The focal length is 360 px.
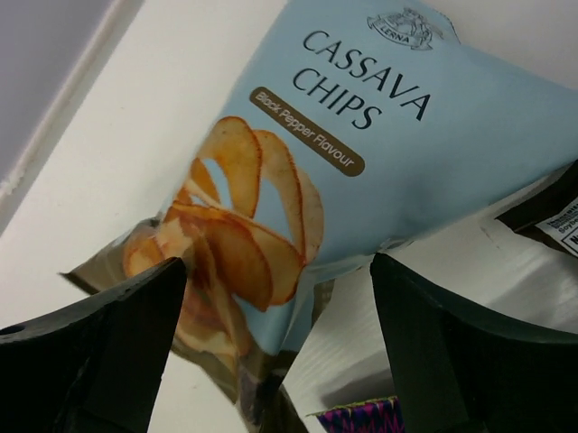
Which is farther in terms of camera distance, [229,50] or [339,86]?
[229,50]

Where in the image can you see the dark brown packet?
[551, 212]

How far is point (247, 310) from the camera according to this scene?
0.14m

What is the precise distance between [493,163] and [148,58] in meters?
0.24

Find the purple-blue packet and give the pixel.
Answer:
[361, 419]

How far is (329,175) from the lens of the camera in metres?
0.13

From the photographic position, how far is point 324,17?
0.499 feet

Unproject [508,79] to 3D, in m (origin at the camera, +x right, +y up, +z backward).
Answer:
(0.086, 0.055, -0.140)

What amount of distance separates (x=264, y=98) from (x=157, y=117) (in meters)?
0.16

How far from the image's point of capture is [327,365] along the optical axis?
251 millimetres

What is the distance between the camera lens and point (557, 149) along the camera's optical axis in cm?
13.7

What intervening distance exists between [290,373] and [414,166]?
7.53 inches

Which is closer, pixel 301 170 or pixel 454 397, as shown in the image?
pixel 454 397

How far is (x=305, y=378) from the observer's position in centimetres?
25.7

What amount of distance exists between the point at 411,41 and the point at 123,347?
153mm

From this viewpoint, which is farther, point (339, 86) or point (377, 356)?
point (377, 356)

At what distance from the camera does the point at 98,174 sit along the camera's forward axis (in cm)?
29.3

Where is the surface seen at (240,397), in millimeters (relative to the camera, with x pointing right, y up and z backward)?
(-20, -71, -142)

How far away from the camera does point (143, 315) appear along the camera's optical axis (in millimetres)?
109
